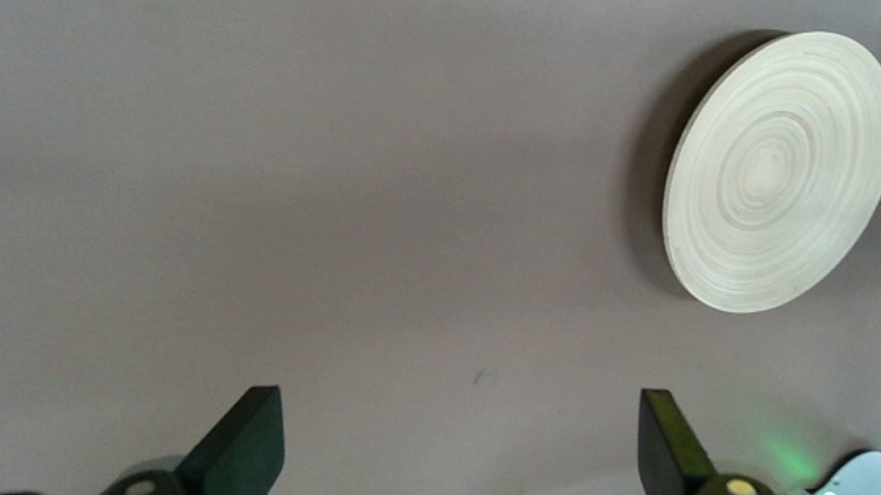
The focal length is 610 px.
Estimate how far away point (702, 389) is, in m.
0.744
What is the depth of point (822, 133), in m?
0.642
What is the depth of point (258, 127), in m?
0.449
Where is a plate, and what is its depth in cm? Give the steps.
Position in the image: (783, 156)
Opposite edges: (707, 304), (850, 39)
Size in the image = √((850 − 707)² + (304 − 39)²) = 301 px
Real size ≈ 29.5 cm
Distance = focal length × real size / size in the image = 610 × 29.5 / 301 = 59.8 cm
